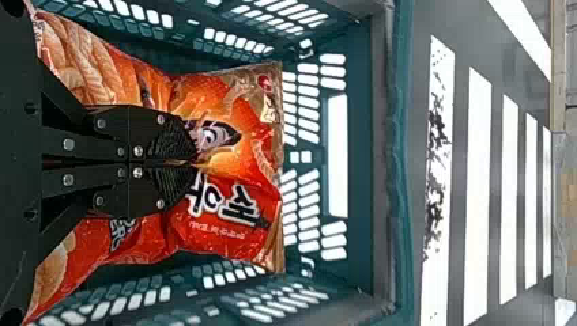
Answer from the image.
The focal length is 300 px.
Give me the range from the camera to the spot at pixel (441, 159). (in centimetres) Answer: approximately 222.6 centimetres
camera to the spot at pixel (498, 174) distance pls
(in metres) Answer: approximately 3.052 metres
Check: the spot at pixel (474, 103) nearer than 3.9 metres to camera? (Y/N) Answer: Y
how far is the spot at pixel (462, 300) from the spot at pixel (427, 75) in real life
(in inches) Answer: approximately 73.0 inches
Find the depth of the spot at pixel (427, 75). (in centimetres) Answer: approximately 211.5 centimetres
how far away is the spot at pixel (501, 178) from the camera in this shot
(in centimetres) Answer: approximately 311.2 centimetres
